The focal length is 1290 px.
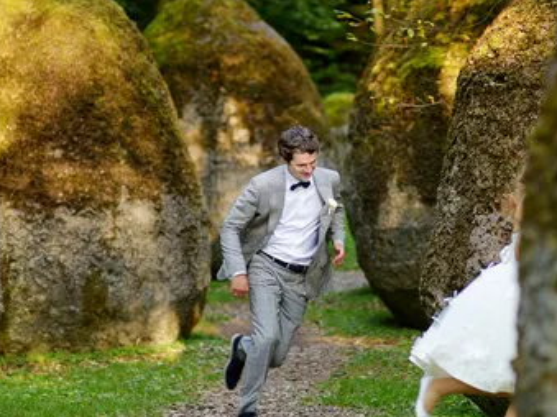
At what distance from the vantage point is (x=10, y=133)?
570 inches

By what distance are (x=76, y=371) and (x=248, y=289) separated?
369 centimetres

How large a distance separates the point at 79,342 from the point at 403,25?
507 centimetres

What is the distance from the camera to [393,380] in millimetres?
13103

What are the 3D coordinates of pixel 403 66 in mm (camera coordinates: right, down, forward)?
(1640, -1867, 16898)

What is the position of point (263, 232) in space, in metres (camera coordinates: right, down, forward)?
(-0.12, 0.19, 10.48)

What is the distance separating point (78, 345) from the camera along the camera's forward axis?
1456 centimetres

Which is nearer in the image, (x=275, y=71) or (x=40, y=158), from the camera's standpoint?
(x=40, y=158)

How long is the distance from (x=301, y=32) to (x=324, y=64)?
6.46m

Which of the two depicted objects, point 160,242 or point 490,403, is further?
point 160,242

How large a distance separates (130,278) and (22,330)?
4.52ft

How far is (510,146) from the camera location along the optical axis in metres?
10.4

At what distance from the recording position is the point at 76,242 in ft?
47.5

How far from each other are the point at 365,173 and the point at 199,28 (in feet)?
20.2

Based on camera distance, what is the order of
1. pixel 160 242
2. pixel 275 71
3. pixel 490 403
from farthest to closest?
pixel 275 71
pixel 160 242
pixel 490 403

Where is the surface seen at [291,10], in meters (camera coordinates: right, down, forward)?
(0.40, -5.96, 38.67)

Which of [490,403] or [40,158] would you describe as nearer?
[490,403]

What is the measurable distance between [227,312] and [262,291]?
8.93 m

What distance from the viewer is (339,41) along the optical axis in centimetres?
4250

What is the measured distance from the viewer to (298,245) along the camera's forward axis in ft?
34.4

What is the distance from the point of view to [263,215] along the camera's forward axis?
10401 mm

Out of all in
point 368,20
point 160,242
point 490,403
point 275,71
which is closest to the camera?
point 490,403

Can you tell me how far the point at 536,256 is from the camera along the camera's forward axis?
4.66 meters
